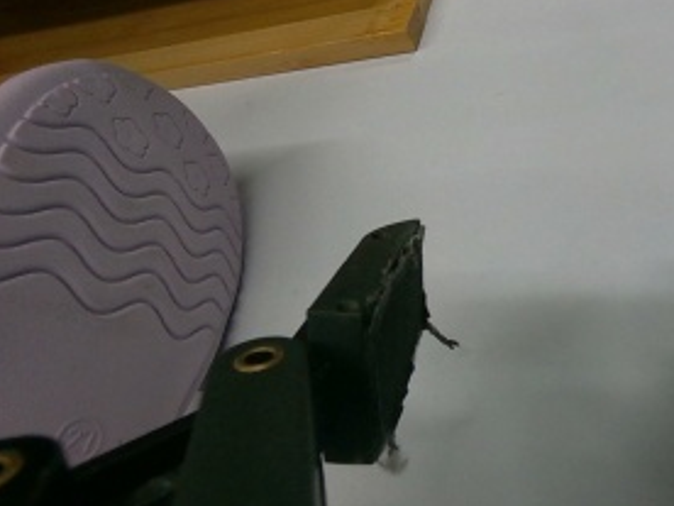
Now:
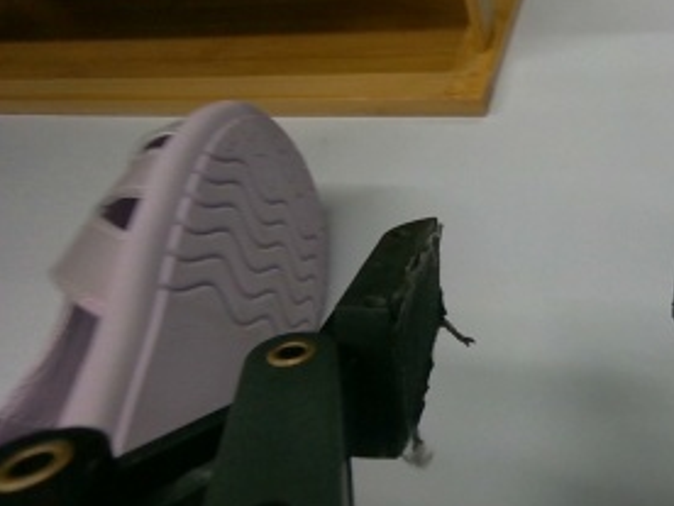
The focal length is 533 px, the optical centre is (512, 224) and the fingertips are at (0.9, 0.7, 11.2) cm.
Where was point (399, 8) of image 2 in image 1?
out of view
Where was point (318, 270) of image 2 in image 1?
[227, 243]
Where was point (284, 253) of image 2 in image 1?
[165, 227]
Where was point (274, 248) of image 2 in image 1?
[148, 222]
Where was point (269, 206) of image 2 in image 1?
[138, 175]
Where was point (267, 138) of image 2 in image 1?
[133, 98]
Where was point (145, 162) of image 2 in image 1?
out of view
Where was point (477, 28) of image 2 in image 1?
out of view
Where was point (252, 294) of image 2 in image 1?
[114, 277]
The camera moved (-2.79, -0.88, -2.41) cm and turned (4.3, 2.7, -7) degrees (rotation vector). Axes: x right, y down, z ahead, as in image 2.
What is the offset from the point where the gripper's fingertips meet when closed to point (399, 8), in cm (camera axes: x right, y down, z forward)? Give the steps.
In image 1: out of view, so can't triangulate
Estimated depth ≈ 29.6 cm
Right of the camera = (x - centre x) · depth / focal length = (399 - 512) · 29.6 / 533 = -6.3 cm
Down from the camera = (y - centre y) · depth / focal length = (8 - 224) · 29.6 / 533 = -12.0 cm
Offset = (right, down, depth) - fingertips = (-6.3, -12.0, 29.6) - (0.9, 0.7, 11.2) = (-7.2, -12.7, 18.4) cm
Would the fingertips close on that exact spot? no
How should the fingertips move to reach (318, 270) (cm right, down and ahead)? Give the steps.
In image 1: (227, 243)
Lens distortion: small
Without the rotation = (227, 243) rotated by (-4.3, -2.7, 7) degrees = (190, 247)
Shift in x = 190 - 318 = -128 px
Pixels from centre = 190 - 512 = -322 px
Depth = (focal length · move right - pixels from centre · move ahead) / shift = (533 · (-2.79) - (-322) · (-2.41)) / (-128) = (-1487.07 - 776.02) / (-128) = -2263.09 / (-128) = 17.7 cm
Right of the camera = (x - centre x) · depth / focal length = (318 - 512) · 17.7 / 533 = -6.4 cm
Down from the camera = (y - centre y) · depth / focal length = (270 - 224) · 17.7 / 533 = 1.5 cm
Offset = (right, down, depth) - fingertips = (-6.4, 1.5, 17.7) - (0.9, 0.7, 11.2) = (-7.3, 0.8, 6.5) cm
Would the fingertips close on that exact spot? no
